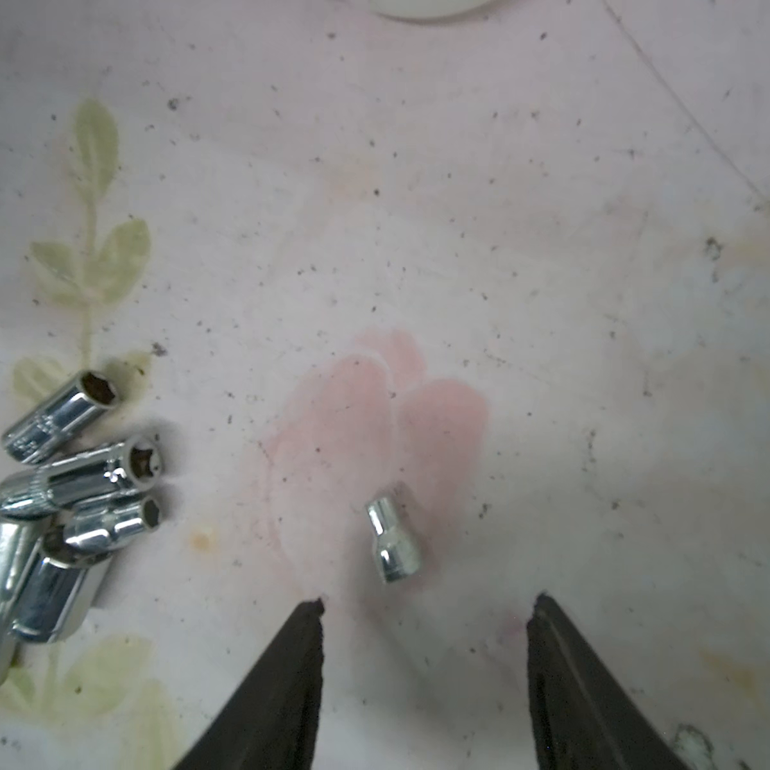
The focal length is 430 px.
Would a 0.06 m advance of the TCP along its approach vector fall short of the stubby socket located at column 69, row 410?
Nope.
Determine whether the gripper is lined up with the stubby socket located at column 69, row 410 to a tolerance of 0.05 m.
Nope.
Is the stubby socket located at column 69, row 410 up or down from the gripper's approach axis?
Up.
